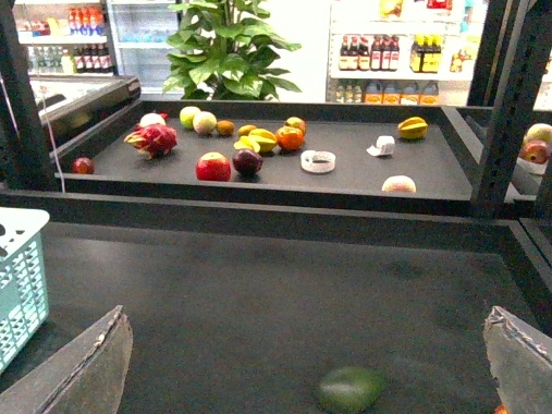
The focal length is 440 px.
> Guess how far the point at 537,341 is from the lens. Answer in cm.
8.5
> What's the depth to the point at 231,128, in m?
1.504
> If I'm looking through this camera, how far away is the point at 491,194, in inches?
34.9
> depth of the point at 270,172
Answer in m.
1.233
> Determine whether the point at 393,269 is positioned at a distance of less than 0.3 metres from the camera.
no
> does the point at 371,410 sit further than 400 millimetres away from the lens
yes
